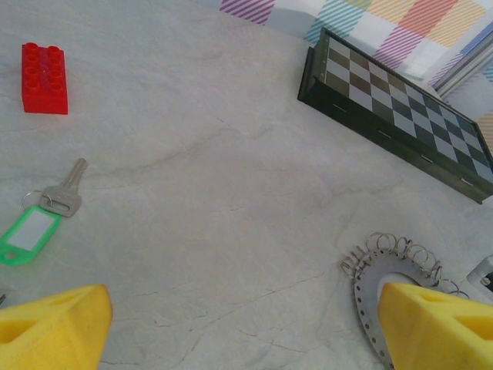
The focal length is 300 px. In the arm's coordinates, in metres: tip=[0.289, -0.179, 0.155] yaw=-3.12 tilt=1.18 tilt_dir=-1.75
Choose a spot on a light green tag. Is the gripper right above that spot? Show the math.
Light green tag: pixel (31, 231)
Where the gripper would land: (151, 366)
Error right in the image ≈ -0.093 m
Error up in the image ≈ 0.070 m
Image right, in the arm's axes = (cos(yaw), sin(yaw)) = (cos(-3.12), sin(-3.12)) = (-1.000, -0.022)
Image up, in the arm's axes = (-sin(yaw), cos(yaw)) = (0.022, -1.000)
Move = error right × image right + error up × image up = -0.093 × (-1.000, -0.022) + 0.070 × (0.022, -1.000) = (0.095, -0.068) m
Goal = tip + move = (0.289, -0.179) + (0.095, -0.068) = (0.384, -0.247) m
Length of the move = √(0.095² + (-0.068)²) = 0.117 m
Lined up (within 0.02 m)? 0.117 ≥ 0.02, so no
